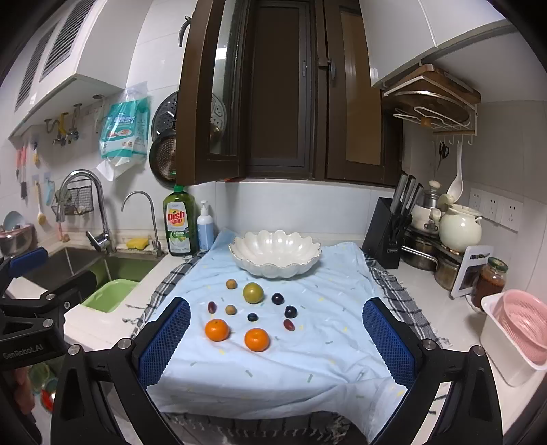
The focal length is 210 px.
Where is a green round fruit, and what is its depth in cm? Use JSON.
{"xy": [253, 294], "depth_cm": 46.3}
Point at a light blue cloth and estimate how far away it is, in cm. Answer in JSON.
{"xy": [327, 365], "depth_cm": 29.7}
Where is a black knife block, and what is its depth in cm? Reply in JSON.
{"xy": [380, 244], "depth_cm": 64.6}
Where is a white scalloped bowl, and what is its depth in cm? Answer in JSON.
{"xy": [270, 255], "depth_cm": 71.5}
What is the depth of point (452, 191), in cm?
52.0
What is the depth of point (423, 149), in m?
0.67
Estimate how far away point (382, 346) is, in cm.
7.9
